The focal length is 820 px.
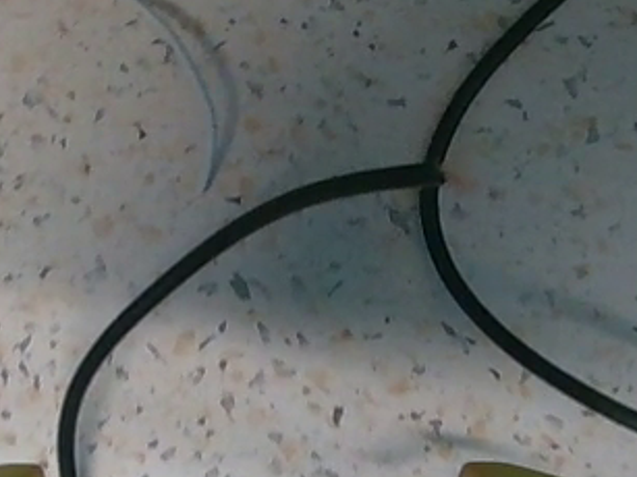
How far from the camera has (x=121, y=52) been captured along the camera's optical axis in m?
0.147

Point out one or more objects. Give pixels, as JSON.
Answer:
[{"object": "long black cable", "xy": [196, 260]}]

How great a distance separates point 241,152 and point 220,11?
0.086 ft

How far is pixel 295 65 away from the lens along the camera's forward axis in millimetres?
147

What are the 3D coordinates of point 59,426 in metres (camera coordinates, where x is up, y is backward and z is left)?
(-0.036, -0.151, 0.049)

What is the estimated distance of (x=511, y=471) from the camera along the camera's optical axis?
89 millimetres

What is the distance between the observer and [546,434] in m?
0.151

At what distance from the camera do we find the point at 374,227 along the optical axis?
14.9cm

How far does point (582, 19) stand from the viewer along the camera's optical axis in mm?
147

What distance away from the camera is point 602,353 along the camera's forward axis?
0.150 m

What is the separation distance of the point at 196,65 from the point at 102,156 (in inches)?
0.96

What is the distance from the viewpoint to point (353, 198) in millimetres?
149

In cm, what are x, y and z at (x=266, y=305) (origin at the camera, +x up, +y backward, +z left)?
(-1.2, -15.0, 1.0)
